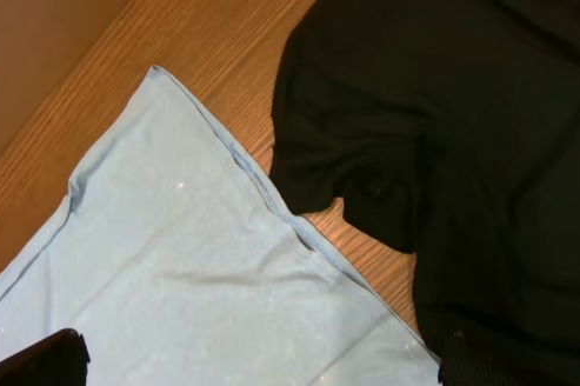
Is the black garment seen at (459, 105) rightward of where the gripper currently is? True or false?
true

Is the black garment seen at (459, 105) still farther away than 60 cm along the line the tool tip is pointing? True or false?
false

